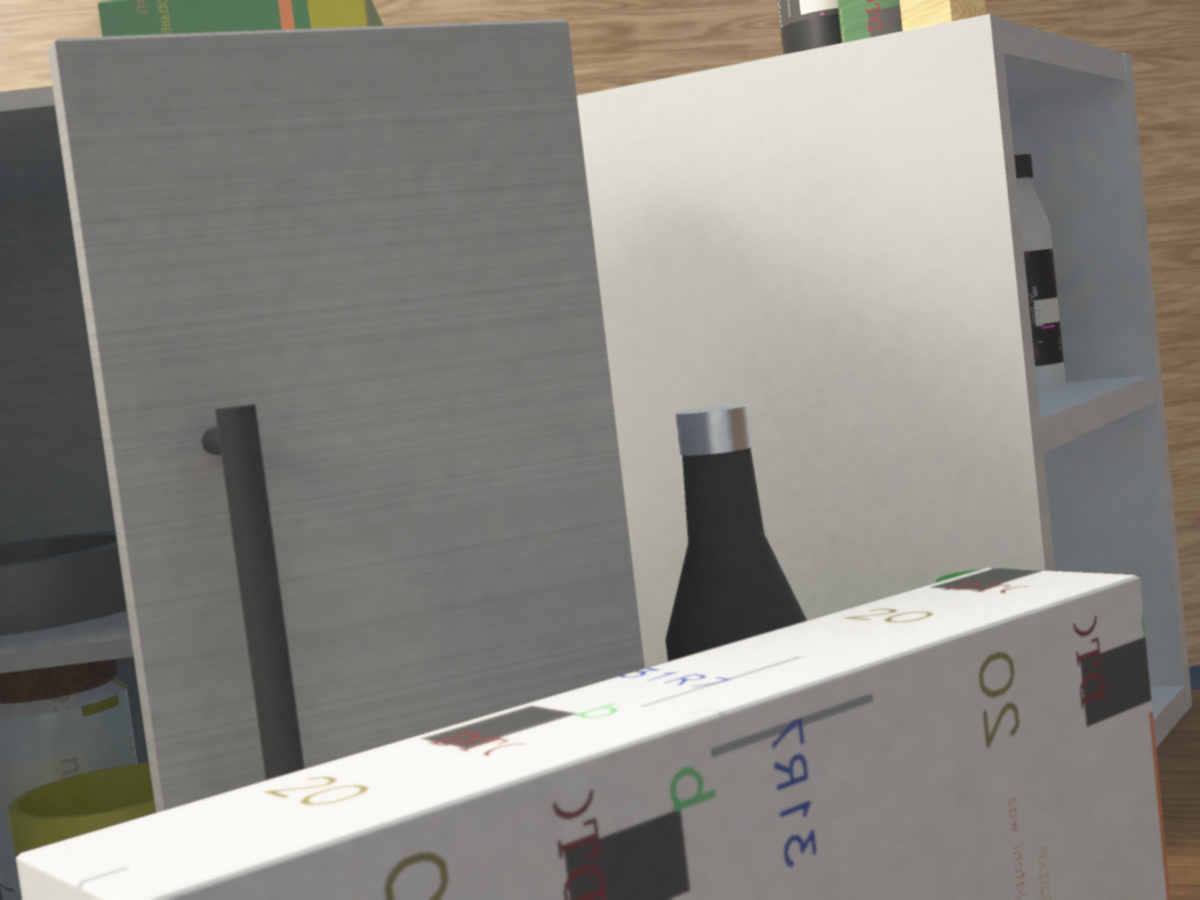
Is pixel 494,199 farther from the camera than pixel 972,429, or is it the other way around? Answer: Pixel 972,429
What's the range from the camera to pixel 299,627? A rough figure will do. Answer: About 51 centimeters
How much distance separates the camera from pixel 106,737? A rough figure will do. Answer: About 72 centimeters
